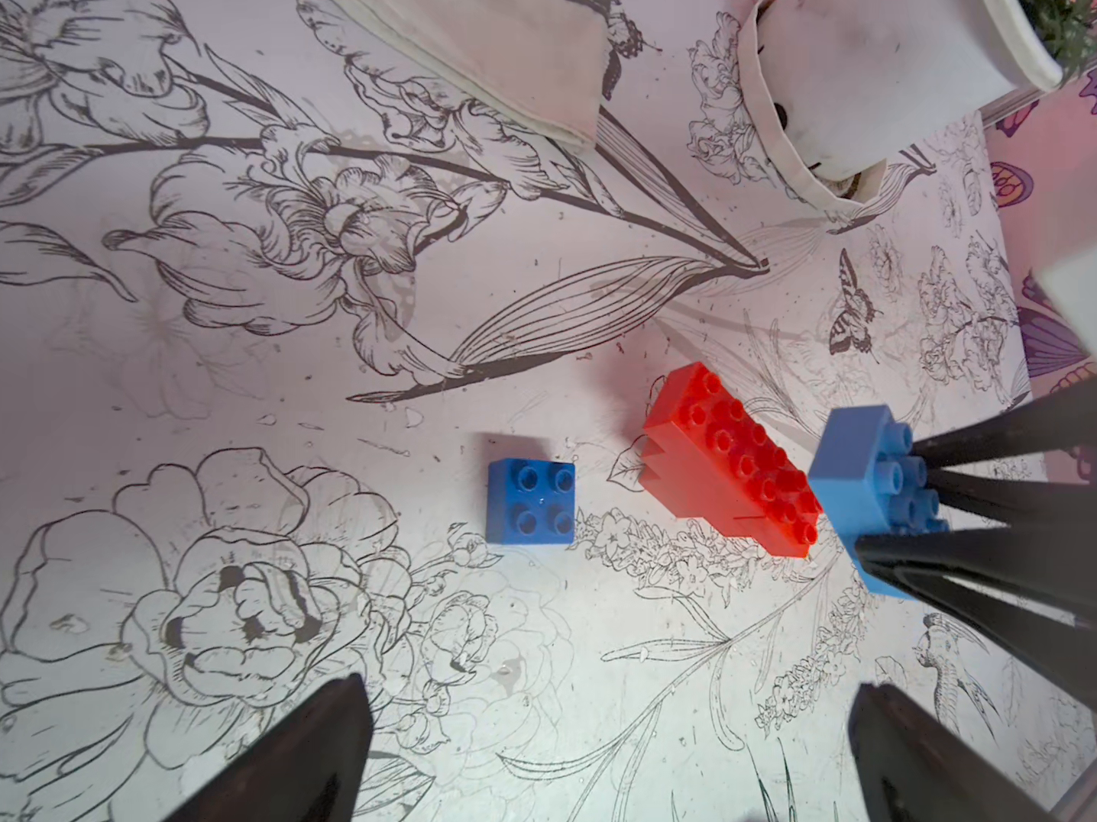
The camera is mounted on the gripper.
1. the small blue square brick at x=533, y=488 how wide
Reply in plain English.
I'd put it at 3.5 cm.
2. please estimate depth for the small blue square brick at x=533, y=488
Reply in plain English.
I'd say 20.1 cm.
